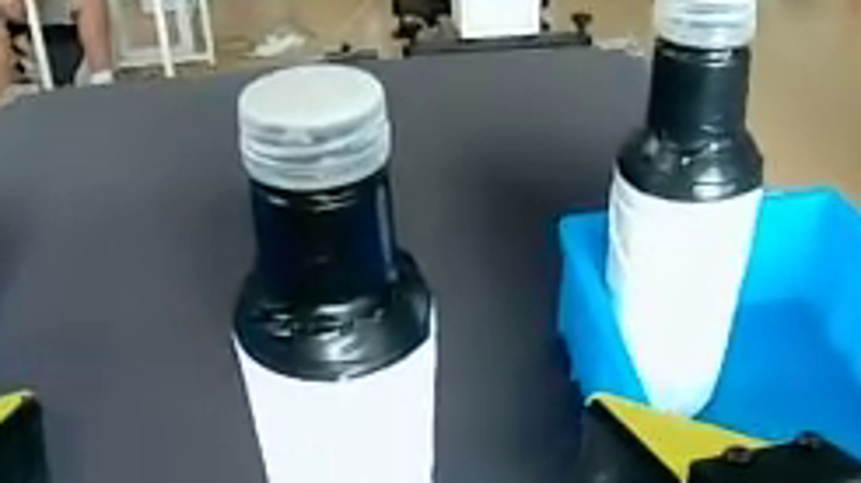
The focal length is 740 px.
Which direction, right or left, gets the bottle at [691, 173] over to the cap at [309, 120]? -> left
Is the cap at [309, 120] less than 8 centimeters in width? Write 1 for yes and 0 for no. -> 1
